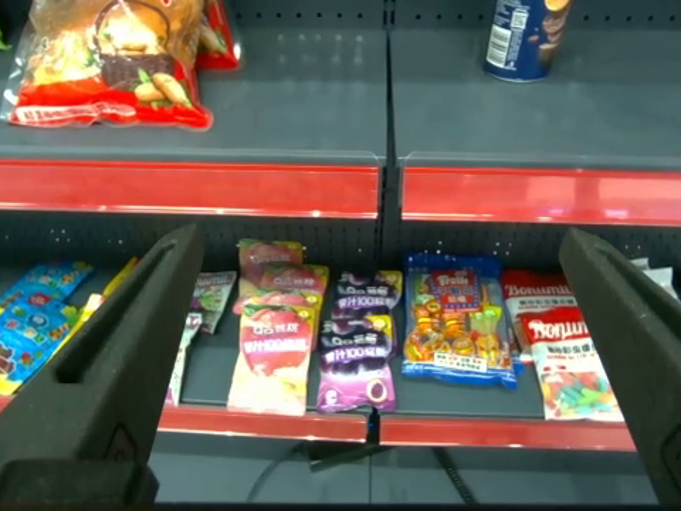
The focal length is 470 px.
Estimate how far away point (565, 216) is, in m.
0.355
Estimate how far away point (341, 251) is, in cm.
80.7
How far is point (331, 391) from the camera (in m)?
0.641
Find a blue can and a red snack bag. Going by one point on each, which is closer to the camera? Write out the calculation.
Blue can: at (535, 36), depth ≈ 42.2 cm
Red snack bag: at (105, 56), depth ≈ 37.8 cm
Comparison: 37.8 < 42.2
Closer: red snack bag
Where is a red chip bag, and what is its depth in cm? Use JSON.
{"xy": [219, 44], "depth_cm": 47.3}
